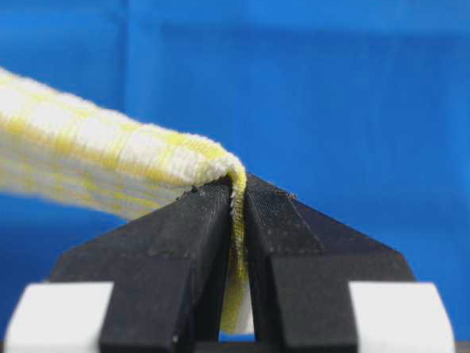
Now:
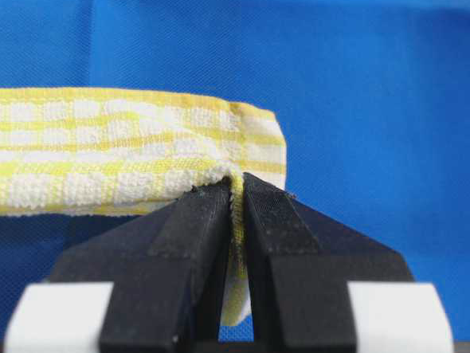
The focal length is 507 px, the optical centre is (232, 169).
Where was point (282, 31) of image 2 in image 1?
[276, 55]
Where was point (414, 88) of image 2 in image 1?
[377, 100]
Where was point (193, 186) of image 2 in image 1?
moved
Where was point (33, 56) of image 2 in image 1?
[90, 78]
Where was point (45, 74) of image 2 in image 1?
[100, 92]
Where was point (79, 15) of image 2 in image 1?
[123, 45]
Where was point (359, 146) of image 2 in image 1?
[333, 145]
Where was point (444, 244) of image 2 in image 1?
[393, 218]
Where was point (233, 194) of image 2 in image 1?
moved
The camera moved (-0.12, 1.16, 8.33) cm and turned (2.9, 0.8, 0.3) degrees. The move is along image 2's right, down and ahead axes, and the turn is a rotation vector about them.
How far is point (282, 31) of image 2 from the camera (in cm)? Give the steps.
Same point in image 1: (276, 55)
Lens distortion: small
Corrected for the turn = (276, 55) rotated by (-2.9, -0.8, -0.3) degrees = (268, 82)
Shift in y = 82 - 31 = 51 px
Pixels from centre = 82 - 169 = -87 px
Depth = (focal length * move down - pixels from centre * move ahead) / shift = (507 * 1.16 - (-87) * 8.33) / 51 = (588.12 - (-724.71)) / 51 = 1312.83 / 51 = 25.7 cm
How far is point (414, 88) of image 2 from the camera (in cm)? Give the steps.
Same point in image 1: (377, 100)
Lens distortion: small
Corrected for the turn = (377, 100) rotated by (-2.9, -0.8, -0.3) degrees = (368, 125)
Shift in x = 368 - 414 = -46 px
Pixels from centre = 368 - 232 = 136 px
Depth = (focal length * move right - pixels from centre * move ahead) / shift = (507 * (-0.12) - 136 * 8.33) / (-46) = (-60.84 - 1132.88) / (-46) = -1193.72 / (-46) = 26.0 cm
